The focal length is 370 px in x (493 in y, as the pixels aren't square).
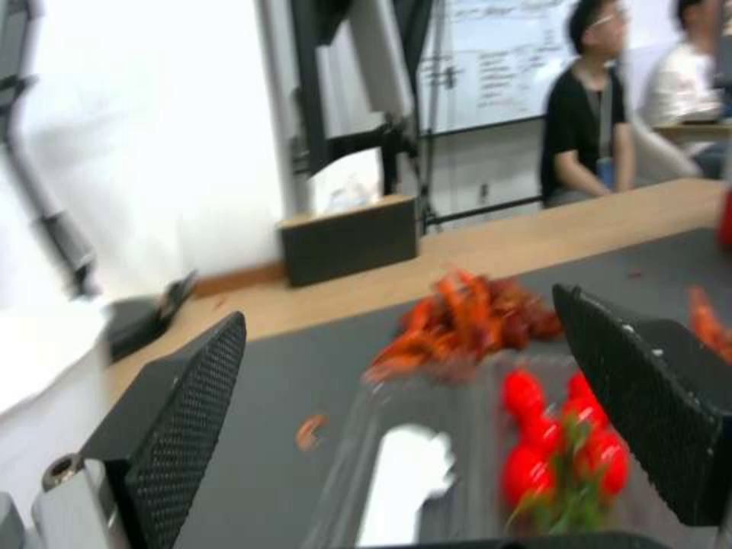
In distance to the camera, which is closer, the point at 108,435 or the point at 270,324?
the point at 108,435

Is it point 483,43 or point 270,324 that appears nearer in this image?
point 270,324

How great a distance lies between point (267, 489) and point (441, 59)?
95.75 inches

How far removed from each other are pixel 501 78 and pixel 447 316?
2.428m

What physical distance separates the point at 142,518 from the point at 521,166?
3092mm

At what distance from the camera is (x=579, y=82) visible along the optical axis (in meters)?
1.736

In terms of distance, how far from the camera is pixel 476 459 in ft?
0.812

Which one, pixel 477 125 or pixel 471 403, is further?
pixel 477 125

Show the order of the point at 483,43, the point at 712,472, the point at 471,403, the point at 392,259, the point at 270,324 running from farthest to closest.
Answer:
the point at 483,43 > the point at 392,259 > the point at 270,324 > the point at 471,403 > the point at 712,472

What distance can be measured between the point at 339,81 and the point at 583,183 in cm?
136.4

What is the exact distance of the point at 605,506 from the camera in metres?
0.201

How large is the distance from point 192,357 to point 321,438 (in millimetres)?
227

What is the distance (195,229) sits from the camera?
2.039 feet

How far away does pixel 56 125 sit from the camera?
1.924ft

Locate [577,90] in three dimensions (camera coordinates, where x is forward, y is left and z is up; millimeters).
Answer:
(1737, -1007, 666)

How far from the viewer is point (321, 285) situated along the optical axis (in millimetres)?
590

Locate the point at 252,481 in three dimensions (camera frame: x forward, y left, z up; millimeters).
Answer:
(274, 83, -113)

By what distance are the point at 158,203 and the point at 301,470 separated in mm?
518

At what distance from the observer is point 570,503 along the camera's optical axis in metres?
0.203

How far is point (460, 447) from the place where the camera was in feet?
0.852

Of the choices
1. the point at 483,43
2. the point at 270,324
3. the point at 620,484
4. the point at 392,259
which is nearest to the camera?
the point at 620,484

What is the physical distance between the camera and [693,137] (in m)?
1.413

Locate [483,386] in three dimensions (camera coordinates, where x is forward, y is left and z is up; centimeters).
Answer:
(29.8, -9.5, -6.5)
